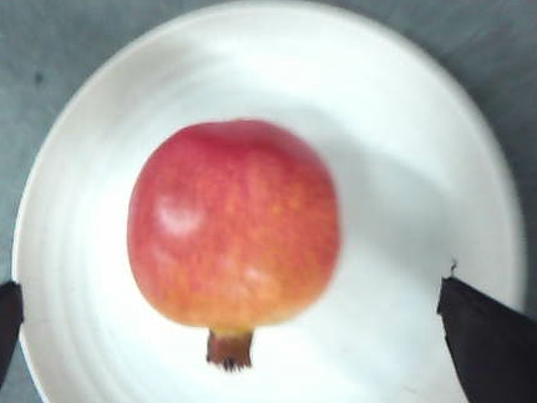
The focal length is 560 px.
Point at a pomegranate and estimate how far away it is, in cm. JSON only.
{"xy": [233, 233], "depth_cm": 18.4}
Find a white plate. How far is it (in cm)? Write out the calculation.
Position in the image: (349, 382)
Edge pixels: (16, 232), (521, 232)
Span in the image = 521 - 16 = 505 px
Physical span ≈ 20.1 cm
Depth = focal length · physical span / span in the image = 560 · 20.1 / 505 = 22.3 cm
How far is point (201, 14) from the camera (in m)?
0.242
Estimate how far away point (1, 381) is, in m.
0.108
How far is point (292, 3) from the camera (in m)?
0.233
